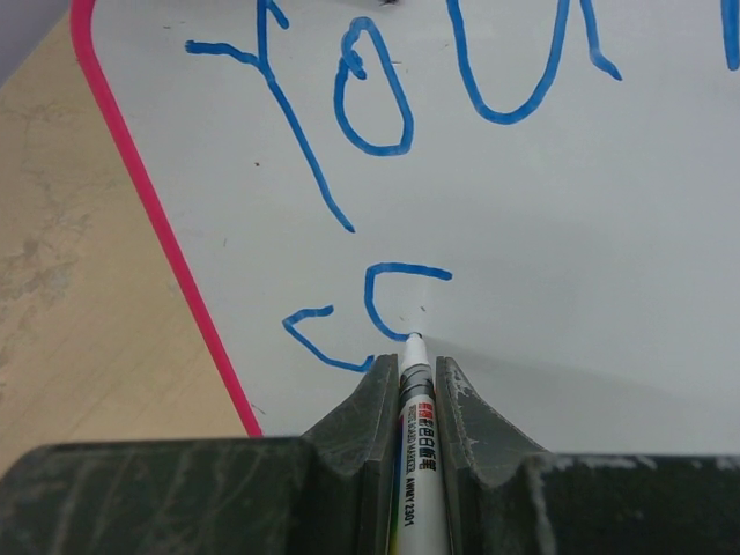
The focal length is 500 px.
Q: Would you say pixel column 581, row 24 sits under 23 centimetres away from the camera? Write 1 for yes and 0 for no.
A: 1
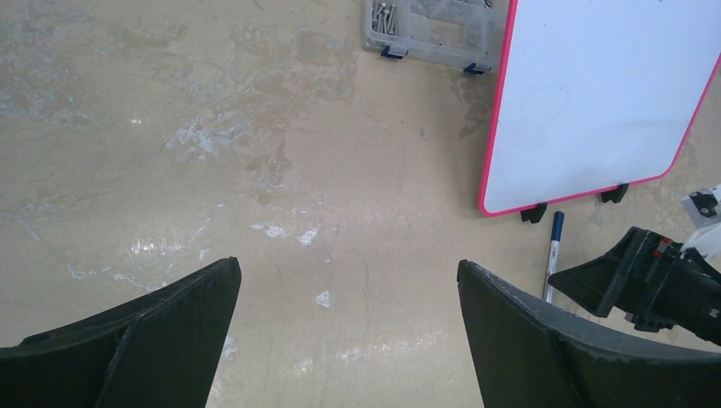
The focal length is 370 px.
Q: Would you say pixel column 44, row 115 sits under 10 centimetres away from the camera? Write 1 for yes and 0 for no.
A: 0
